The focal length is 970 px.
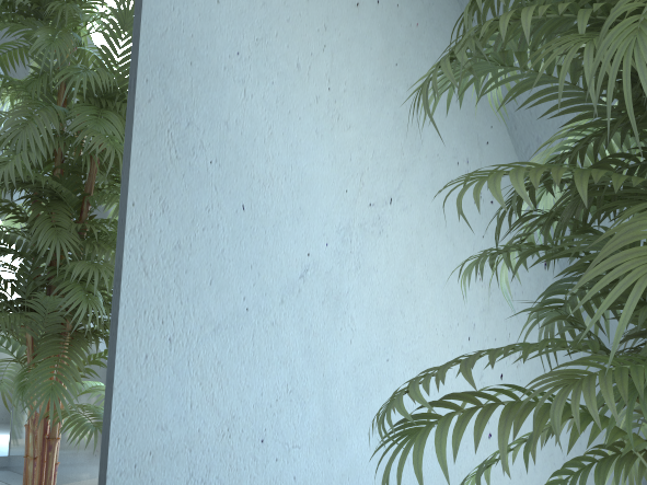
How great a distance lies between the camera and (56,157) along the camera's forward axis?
187cm

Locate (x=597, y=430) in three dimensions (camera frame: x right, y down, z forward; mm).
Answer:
(345, 238, 1231)

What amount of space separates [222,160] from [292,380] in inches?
20.8

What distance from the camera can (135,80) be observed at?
77.9 inches

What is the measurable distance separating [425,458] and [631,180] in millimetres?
1397

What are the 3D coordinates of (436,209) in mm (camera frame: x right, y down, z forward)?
(295, -86, 2552)

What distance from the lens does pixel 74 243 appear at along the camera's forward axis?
1890mm

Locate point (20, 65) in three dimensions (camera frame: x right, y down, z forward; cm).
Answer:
(-57, -34, 183)

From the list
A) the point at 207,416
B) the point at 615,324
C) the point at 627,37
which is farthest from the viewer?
the point at 615,324

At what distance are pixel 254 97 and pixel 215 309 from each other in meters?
0.48

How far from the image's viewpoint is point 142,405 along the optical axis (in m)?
1.96

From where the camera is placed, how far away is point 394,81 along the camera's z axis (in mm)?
2466

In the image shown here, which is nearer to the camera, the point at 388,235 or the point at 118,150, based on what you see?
the point at 118,150

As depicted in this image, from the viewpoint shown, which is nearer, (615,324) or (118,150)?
(118,150)

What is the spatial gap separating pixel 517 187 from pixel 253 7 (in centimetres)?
118

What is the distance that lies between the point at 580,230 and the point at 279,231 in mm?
855

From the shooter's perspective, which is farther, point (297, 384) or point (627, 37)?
point (297, 384)

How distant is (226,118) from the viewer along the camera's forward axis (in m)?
2.12

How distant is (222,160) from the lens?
2.11 m

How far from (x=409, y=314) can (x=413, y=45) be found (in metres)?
0.69

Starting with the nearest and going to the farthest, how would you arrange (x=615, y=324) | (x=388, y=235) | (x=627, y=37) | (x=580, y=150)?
(x=627, y=37)
(x=580, y=150)
(x=388, y=235)
(x=615, y=324)

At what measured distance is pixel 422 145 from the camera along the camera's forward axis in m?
2.53

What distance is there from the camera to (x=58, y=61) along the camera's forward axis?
1879mm
